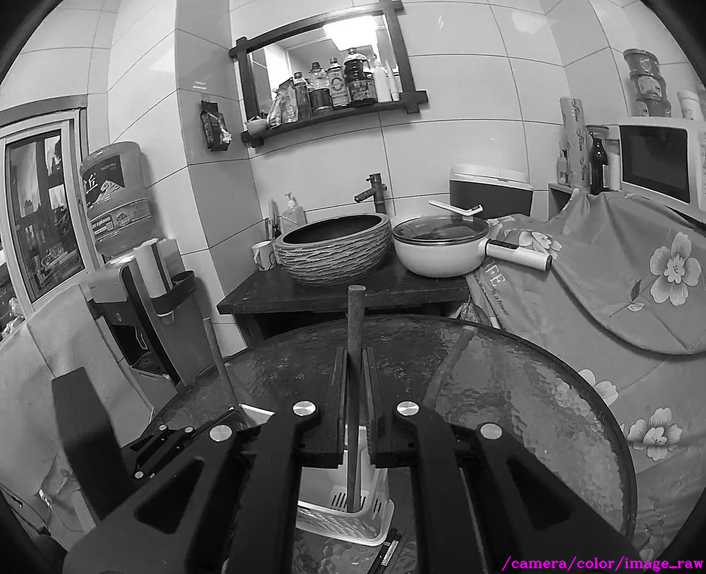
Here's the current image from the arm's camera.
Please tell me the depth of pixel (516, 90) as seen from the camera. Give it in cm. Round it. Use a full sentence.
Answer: From where the picture was taken, pixel (516, 90) is about 74 centimetres away.
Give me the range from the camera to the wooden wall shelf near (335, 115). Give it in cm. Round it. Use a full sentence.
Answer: The wooden wall shelf near (335, 115) sits 87 centimetres from the camera.
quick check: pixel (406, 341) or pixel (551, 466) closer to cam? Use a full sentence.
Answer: Between pixel (406, 341) and pixel (551, 466), the lens is nearest to pixel (551, 466).
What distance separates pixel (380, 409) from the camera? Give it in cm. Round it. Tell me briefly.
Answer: The camera sees pixel (380, 409) at a depth of 8 centimetres.
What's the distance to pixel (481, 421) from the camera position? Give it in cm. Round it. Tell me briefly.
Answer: The range from the camera to pixel (481, 421) is 31 centimetres.
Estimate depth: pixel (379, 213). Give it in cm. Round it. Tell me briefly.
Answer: Pixel (379, 213) is at a depth of 95 centimetres.
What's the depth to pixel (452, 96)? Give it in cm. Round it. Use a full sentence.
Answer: Seen from the camera, pixel (452, 96) lies at a depth of 82 centimetres.
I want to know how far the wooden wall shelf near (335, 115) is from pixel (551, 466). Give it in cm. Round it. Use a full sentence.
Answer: In the real scene, the wooden wall shelf near (335, 115) and pixel (551, 466) are separated by 113 centimetres, point to point.
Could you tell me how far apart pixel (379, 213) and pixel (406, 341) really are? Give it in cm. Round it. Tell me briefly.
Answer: The distance of pixel (379, 213) from pixel (406, 341) is about 57 centimetres.
